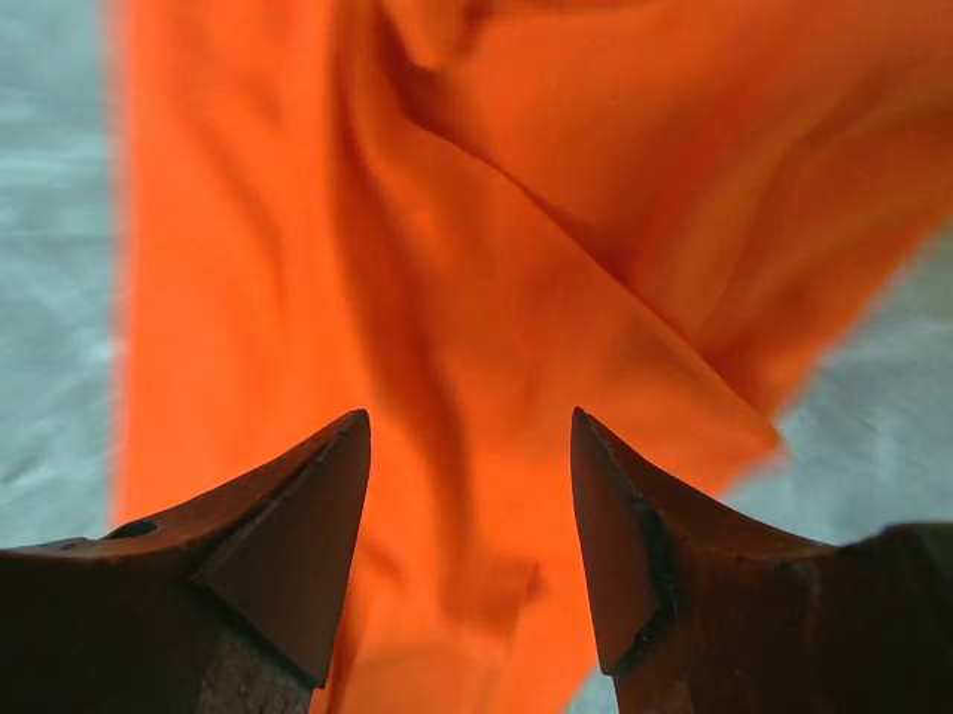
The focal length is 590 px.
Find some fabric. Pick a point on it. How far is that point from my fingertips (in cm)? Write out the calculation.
Where the fingertips would meet: at (467, 426), depth ≈ 14.9 cm
Fabric: at (462, 219), depth ≈ 16.9 cm
Ahead = object depth − fingertip depth = 16.9 − 14.9 = 2.0 cm
Right of the fingertips ≈ -0.2 cm
Down from the fingertips ≈ -5.7 cm
Distance = √(ahead² + right² + down²) = √(2.0² + (-0.2)² + (-5.7)²) = 6.0 cm
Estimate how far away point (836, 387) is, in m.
0.17
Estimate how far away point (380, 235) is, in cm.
17.5
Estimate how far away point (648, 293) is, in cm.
17.1
